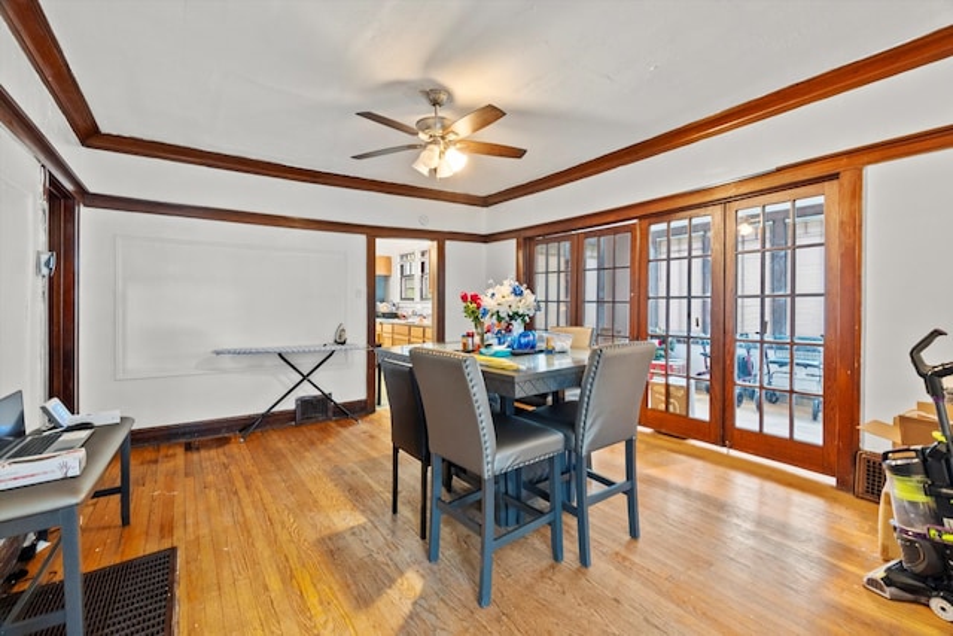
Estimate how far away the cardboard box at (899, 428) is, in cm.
227.3
